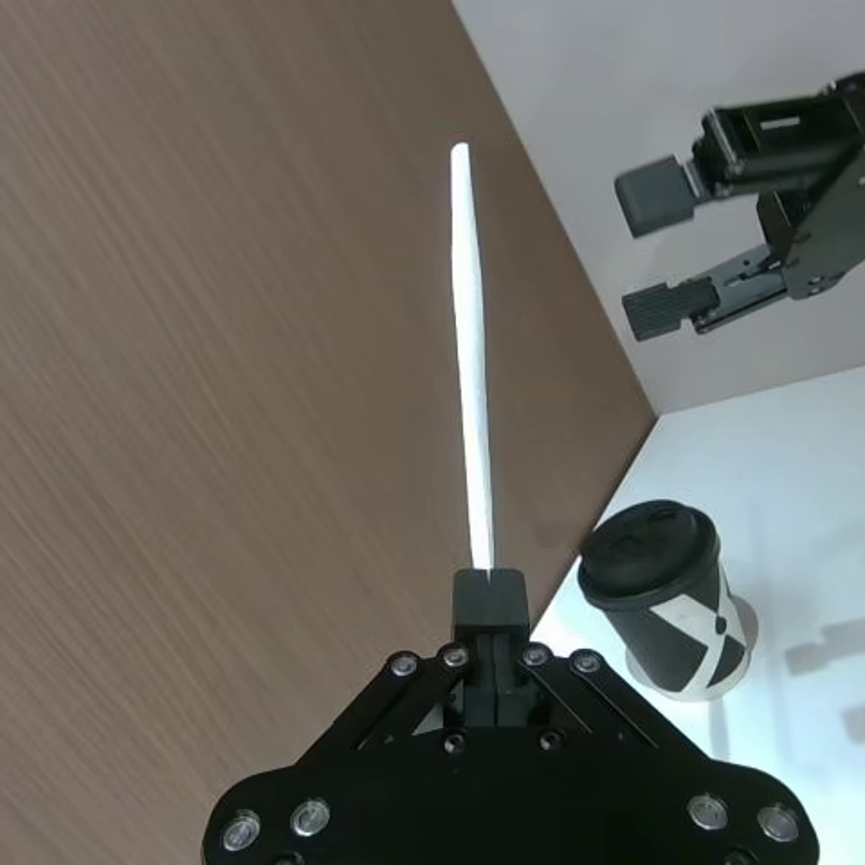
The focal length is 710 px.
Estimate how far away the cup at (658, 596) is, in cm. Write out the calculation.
Actual size ≈ 12.2 cm
Endpoints: (634, 507), (687, 700)
Size in pixels = sqrt((687 - 634)^2 + (700 - 507)^2) = 200 px
Depth = focal length * actual size / size in pixels = 710 * 12.2 / 200 = 43.3 cm
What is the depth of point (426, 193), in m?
0.614
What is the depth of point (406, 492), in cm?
52.4
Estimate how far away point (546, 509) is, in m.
0.652
